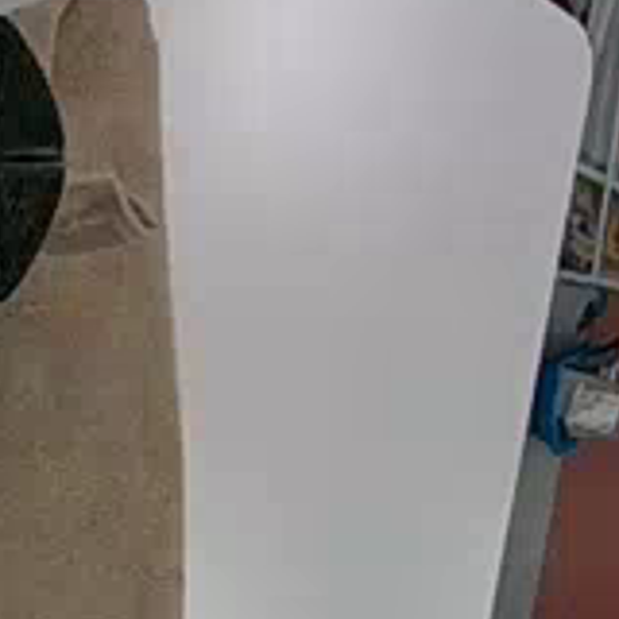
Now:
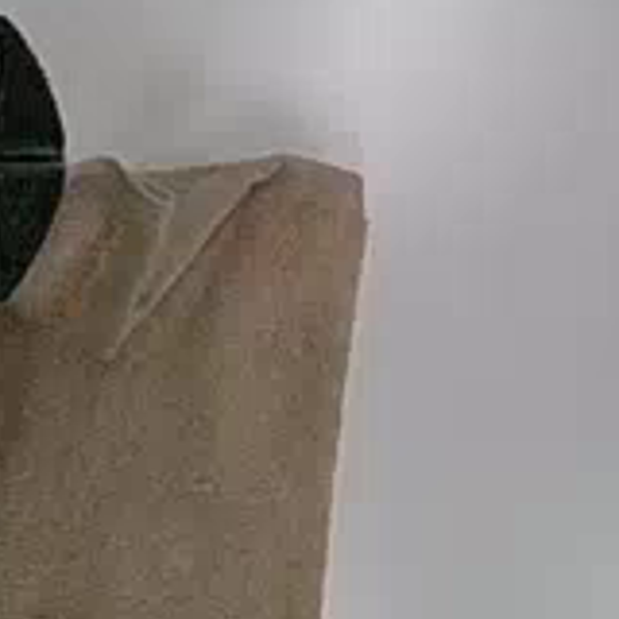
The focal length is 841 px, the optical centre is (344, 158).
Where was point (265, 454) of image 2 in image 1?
[156, 423]
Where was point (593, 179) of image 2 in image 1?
[451, 184]
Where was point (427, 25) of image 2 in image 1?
[303, 49]
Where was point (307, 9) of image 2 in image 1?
[197, 36]
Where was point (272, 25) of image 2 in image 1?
[166, 50]
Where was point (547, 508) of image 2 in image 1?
[408, 471]
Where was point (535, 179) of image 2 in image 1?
[399, 184]
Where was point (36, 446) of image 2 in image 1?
out of view
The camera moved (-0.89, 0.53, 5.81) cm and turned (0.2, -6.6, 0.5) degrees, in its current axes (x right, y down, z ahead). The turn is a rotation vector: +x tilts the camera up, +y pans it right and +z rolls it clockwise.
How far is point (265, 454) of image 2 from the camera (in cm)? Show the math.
Match in image 1: (156, 423)
Lens distortion: small
Without the rotation = (156, 423) rotated by (-0.2, 6.6, -0.5) degrees = (258, 422)
Shift in y = 422 - 454 = -32 px
Pixels from centre = 422 - 158 = 264 px
Depth = (focal length * move down - pixels from centre * move ahead) / shift = (841 * 0.53 - 264 * 5.81) / (-32) = (445.73 - 1533.84) / (-32) = -1088.11 / (-32) = 34.0 cm
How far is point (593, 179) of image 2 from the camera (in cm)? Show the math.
Match in image 1: (451, 184)
Lens distortion: small
Without the rotation = (451, 184) rotated by (-0.2, 6.6, -0.5) degrees = (552, 186)
Shift in x = 552 - 593 = -41 px
Pixels from centre = 552 - 344 = 208 px
Depth = (focal length * move right - pixels from centre * move ahead) / shift = (841 * (-0.89) - 208 * 5.81) / (-41) = (-748.49 - 1208.48) / (-41) = -1956.97 / (-41) = 47.7 cm
